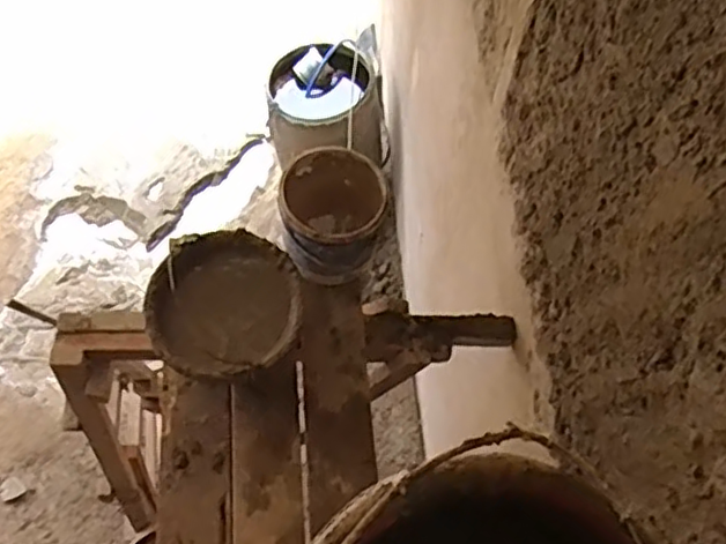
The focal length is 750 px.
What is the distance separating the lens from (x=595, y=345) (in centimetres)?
104.4

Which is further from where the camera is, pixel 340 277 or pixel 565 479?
pixel 340 277

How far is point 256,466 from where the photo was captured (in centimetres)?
125.4

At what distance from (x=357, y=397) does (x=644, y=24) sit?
0.751m

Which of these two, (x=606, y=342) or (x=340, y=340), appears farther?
(x=340, y=340)

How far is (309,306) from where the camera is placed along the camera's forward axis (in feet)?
4.427

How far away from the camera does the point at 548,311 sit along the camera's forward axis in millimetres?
1243

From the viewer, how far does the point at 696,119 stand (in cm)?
71.2

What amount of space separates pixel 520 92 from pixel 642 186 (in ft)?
1.680

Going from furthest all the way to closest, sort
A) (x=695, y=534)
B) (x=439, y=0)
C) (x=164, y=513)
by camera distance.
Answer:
(x=439, y=0) → (x=164, y=513) → (x=695, y=534)

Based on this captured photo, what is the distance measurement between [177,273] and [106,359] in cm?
30.1

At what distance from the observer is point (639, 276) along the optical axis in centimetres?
86.6

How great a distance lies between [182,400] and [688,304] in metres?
0.859

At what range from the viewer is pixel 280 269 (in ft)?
4.018

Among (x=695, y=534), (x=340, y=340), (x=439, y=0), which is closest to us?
(x=695, y=534)

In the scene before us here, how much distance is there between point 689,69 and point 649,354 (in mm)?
313

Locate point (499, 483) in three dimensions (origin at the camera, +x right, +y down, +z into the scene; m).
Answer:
(0.075, 0.116, 0.412)

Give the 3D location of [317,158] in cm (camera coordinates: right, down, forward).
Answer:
(-8.1, -19.9, 131.8)

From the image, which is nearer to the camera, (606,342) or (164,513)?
(606,342)

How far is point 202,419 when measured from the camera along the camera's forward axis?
1.265 metres

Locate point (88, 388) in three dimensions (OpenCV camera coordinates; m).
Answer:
(-0.520, 0.221, 1.394)

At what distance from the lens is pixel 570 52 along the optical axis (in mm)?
1063

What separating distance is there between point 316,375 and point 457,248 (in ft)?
3.144
